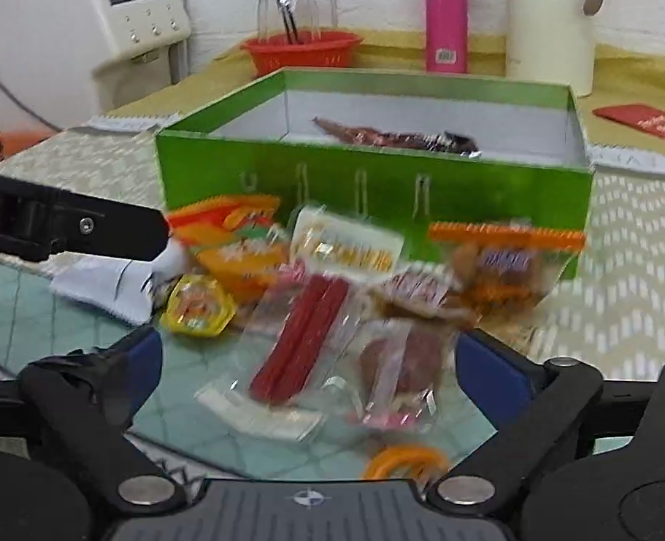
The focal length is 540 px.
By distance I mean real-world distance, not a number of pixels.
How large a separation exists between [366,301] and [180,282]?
0.330 feet

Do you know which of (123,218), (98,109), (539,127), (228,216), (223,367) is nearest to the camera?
(123,218)

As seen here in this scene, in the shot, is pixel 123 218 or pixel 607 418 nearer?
pixel 607 418

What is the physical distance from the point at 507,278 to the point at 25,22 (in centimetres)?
90.3

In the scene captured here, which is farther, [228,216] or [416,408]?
[228,216]

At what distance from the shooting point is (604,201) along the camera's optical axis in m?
0.38

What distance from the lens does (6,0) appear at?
0.75 m

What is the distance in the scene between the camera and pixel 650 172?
0.42 metres

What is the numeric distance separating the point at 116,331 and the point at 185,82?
0.65 m

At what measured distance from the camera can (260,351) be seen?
10.29 inches

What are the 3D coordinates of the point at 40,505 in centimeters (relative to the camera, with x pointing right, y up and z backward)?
(-3.1, -2.7, -5.0)

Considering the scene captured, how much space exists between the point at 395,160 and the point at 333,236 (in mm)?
59

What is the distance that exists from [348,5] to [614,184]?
587mm

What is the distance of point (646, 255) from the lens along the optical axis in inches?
12.24

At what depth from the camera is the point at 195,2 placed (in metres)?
0.90

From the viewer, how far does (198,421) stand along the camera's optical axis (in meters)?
0.22

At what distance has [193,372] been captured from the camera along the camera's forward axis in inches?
9.82

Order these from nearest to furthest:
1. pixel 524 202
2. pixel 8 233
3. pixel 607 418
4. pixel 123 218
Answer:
pixel 607 418
pixel 8 233
pixel 123 218
pixel 524 202

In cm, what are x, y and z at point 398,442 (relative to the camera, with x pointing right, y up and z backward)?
(2.6, -6.9, -21.0)

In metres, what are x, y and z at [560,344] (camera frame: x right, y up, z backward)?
(0.112, -0.039, -0.252)

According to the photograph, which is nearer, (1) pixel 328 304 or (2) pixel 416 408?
(2) pixel 416 408

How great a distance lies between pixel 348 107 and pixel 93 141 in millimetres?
298

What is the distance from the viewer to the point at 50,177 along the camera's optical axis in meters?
0.48
